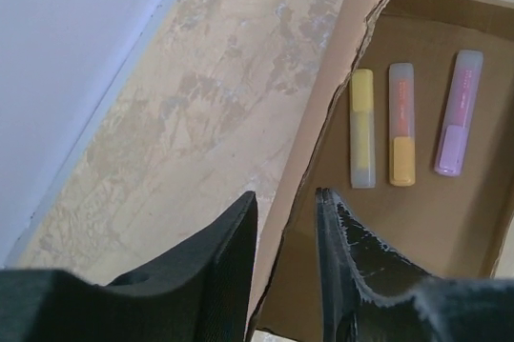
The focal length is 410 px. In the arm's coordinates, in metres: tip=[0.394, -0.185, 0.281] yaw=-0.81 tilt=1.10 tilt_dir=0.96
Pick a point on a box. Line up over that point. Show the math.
Box: at (442, 219)
Where the gripper would land: (400, 210)
Error right in the picture ~ 0.038 m
Error up in the picture ~ -0.009 m
Picture right, in the arm's axes = (cos(yaw), sin(yaw)) = (cos(-0.81), sin(-0.81)) = (0.689, -0.724)
Picture up, in the arm's axes = (-sin(yaw), cos(yaw)) = (0.724, 0.689)
Move = error right * picture right + error up * picture up = 0.038 * (0.689, -0.724) + (-0.009) * (0.724, 0.689) = (0.020, -0.034) m
Goal = tip + move = (0.394, -0.185) + (0.020, -0.034) = (0.414, -0.219) m
Distance to move = sqrt(0.020**2 + (-0.034)**2) = 0.039 m
Lined up already (within 0.02 m)? 0.039 >= 0.02, so no
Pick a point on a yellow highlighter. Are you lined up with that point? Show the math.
Yellow highlighter: at (361, 86)
Where the gripper would land: (400, 210)
Error right in the picture ~ -0.030 m
Error up in the picture ~ 0.121 m
Picture right, in the arm's axes = (cos(yaw), sin(yaw)) = (cos(-0.81), sin(-0.81)) = (0.689, -0.724)
Picture up, in the arm's axes = (-sin(yaw), cos(yaw)) = (0.724, 0.689)
Move = error right * picture right + error up * picture up = -0.030 * (0.689, -0.724) + 0.121 * (0.724, 0.689) = (0.067, 0.105) m
Goal = tip + move = (0.394, -0.185) + (0.067, 0.105) = (0.461, -0.080) m
Distance to move = sqrt(0.067**2 + 0.105**2) = 0.125 m
Lined up (within 0.02 m)? 0.125 >= 0.02, so no
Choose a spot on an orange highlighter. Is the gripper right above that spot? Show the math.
Orange highlighter: at (400, 70)
Where the gripper would land: (400, 210)
Error right in the picture ~ 0.009 m
Error up in the picture ~ 0.135 m
Picture right, in the arm's axes = (cos(yaw), sin(yaw)) = (cos(-0.81), sin(-0.81)) = (0.689, -0.724)
Picture up, in the arm's axes = (-sin(yaw), cos(yaw)) = (0.724, 0.689)
Move = error right * picture right + error up * picture up = 0.009 * (0.689, -0.724) + 0.135 * (0.724, 0.689) = (0.104, 0.086) m
Goal = tip + move = (0.394, -0.185) + (0.104, 0.086) = (0.498, -0.099) m
Distance to move = sqrt(0.104**2 + 0.086**2) = 0.135 m
Lined up (within 0.02 m)? 0.135 >= 0.02, so no
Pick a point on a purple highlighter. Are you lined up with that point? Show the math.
Purple highlighter: at (457, 120)
Where the gripper would land: (400, 210)
Error right in the picture ~ 0.057 m
Error up in the picture ~ 0.081 m
Picture right, in the arm's axes = (cos(yaw), sin(yaw)) = (cos(-0.81), sin(-0.81)) = (0.689, -0.724)
Picture up, in the arm's axes = (-sin(yaw), cos(yaw)) = (0.724, 0.689)
Move = error right * picture right + error up * picture up = 0.057 * (0.689, -0.724) + 0.081 * (0.724, 0.689) = (0.098, 0.015) m
Goal = tip + move = (0.394, -0.185) + (0.098, 0.015) = (0.492, -0.170) m
Distance to move = sqrt(0.098**2 + 0.015**2) = 0.099 m
Lined up (within 0.02 m)? 0.099 >= 0.02, so no
